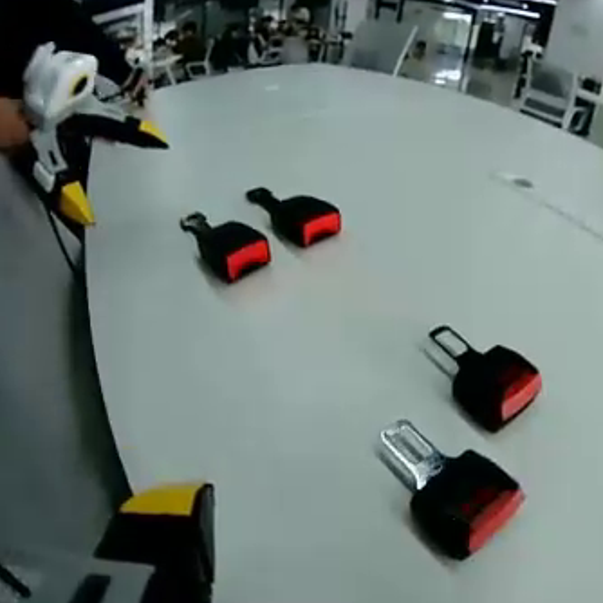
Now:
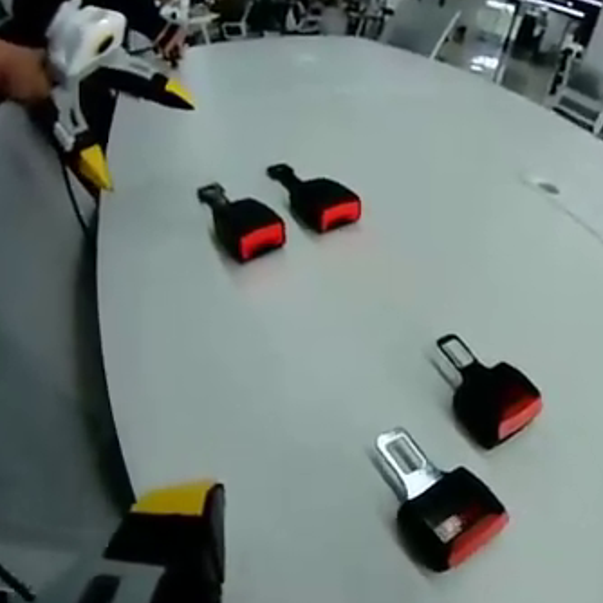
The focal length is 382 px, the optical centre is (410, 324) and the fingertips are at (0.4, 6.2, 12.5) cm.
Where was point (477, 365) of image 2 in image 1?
[472, 352]
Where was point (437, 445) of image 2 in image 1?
[442, 432]
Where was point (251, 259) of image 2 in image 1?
[239, 278]
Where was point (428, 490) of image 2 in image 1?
[438, 477]
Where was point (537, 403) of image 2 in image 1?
[536, 380]
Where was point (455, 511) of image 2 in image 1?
[468, 495]
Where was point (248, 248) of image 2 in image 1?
[234, 268]
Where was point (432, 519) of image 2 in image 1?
[446, 505]
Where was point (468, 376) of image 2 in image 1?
[464, 364]
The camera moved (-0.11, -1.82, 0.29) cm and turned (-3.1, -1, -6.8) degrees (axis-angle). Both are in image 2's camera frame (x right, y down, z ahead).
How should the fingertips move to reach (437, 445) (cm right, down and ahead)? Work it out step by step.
In image 1: (442, 432)
Lens distortion: small
Corrected for the turn = (442, 432) rotated by (3.1, 1, 6.8) degrees = (437, 414)
Shift in y = 414 - 445 = -31 px
Pixels from centre = 414 - 324 = 90 px
Depth = (focal length * move down - pixels from centre * move ahead) / shift = (382 * (-1.82) - 90 * 0.29) / (-31) = (-695.24 - 26.1) / (-31) = -721.34 / (-31) = 23.3 cm
Right of the camera ≈ 1.7 cm
Down from the camera ≈ 7.6 cm
Offset = (right, down, depth) - fingertips = (1.7, 7.6, 23.3) - (0.4, 6.2, 12.5) = (1.3, 1.4, 10.8) cm
Between the fingers? no
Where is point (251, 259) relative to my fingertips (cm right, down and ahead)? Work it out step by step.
In image 1: (239, 278)
Lens distortion: large, but it has little effect on this depth
Corrected for the turn = (239, 278) rotated by (3.1, 1, 6.8) degrees = (253, 238)
Shift in y = 238 - 259 = -21 px
Pixels from centre = 238 - 324 = -86 px
Depth = (focal length * move down - pixels from centre * move ahead) / shift = (382 * (-1.82) - (-86) * 0.29) / (-21) = (-695.24 - (-24.94)) / (-21) = -670.3 / (-21) = 31.9 cm
Right of the camera ≈ -14.3 cm
Down from the camera ≈ -5.9 cm
Offset = (right, down, depth) - fingertips = (-14.3, -5.9, 31.9) - (0.4, 6.2, 12.5) = (-14.7, -12.1, 19.4) cm
Between the fingers? no
